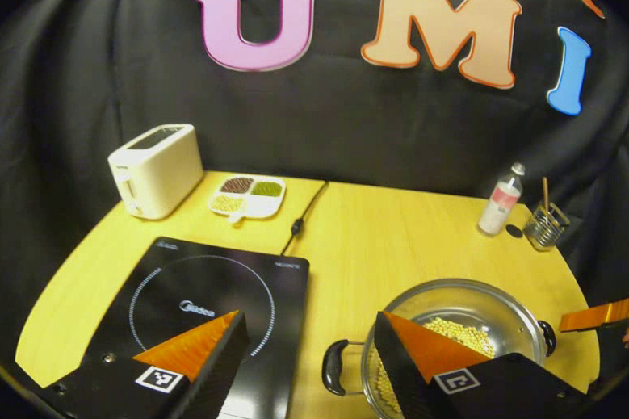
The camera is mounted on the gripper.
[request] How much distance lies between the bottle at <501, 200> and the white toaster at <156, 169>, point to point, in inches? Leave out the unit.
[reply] 26.7
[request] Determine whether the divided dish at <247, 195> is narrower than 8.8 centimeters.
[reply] No
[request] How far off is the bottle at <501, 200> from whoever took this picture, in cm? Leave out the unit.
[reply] 41.1
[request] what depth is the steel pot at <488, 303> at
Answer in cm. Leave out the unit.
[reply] 26.4
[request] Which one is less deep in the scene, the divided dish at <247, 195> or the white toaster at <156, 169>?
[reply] white toaster
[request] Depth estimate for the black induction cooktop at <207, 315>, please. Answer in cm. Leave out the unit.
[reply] 27.1
